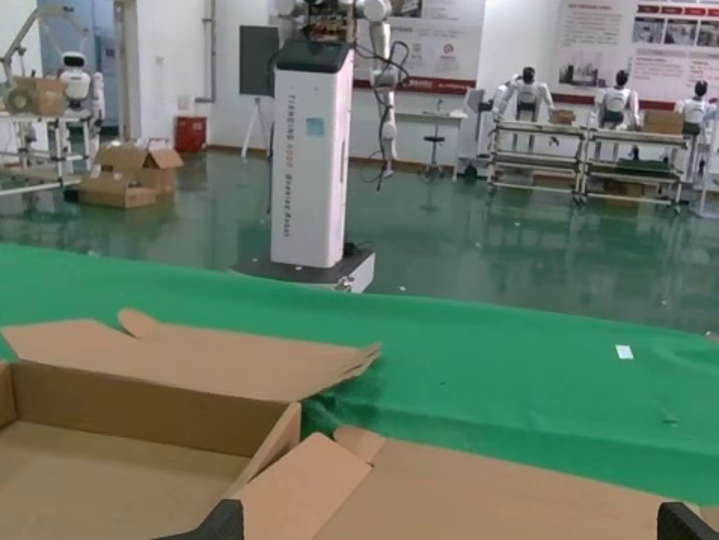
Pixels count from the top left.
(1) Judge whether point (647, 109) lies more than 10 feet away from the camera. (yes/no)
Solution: Yes.
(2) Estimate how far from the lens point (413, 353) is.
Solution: 2.2 feet.
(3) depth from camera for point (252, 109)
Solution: 22.5 feet.
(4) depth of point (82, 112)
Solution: 16.2 feet.
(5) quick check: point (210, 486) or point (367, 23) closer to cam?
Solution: Point (210, 486).
